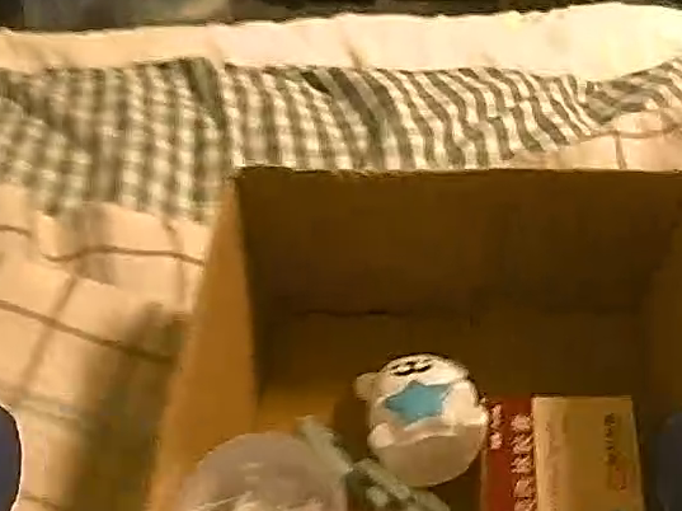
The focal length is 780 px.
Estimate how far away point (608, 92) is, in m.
0.578
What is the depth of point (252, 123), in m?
0.531
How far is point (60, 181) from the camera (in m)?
0.456
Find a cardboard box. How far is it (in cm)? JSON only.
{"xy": [554, 281], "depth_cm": 38.8}
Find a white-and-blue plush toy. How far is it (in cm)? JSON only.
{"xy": [427, 418], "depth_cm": 31.8}
